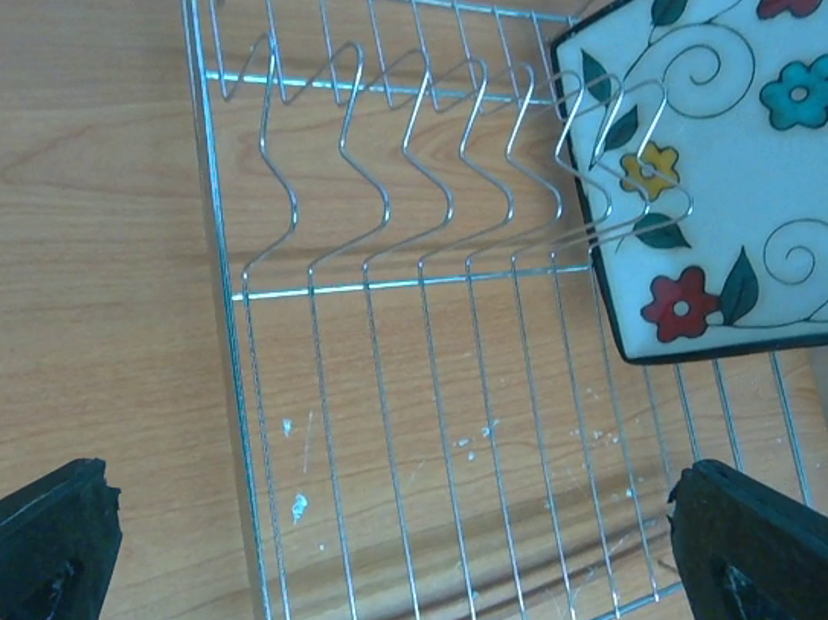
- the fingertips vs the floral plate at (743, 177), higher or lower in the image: lower
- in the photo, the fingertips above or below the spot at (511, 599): above
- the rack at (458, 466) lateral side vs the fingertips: right
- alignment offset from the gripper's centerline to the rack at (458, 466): right 3.6 centimeters, then down 15.8 centimeters
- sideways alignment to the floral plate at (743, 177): right 18.4 centimeters
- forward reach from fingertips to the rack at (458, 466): 18.3 centimeters
